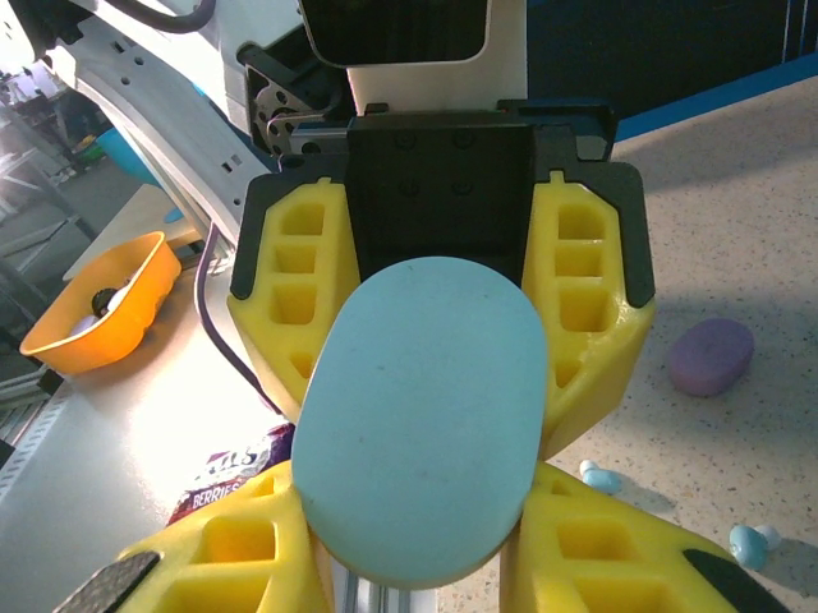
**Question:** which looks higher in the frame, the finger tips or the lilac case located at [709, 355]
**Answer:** The lilac case located at [709, 355].

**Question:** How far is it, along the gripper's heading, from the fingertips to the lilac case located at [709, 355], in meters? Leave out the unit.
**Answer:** 0.219

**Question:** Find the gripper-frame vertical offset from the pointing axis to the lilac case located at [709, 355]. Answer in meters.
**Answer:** down: 0.102

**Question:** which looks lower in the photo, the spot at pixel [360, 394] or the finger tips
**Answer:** The finger tips.

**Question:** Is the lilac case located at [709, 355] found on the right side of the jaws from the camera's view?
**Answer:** Yes.

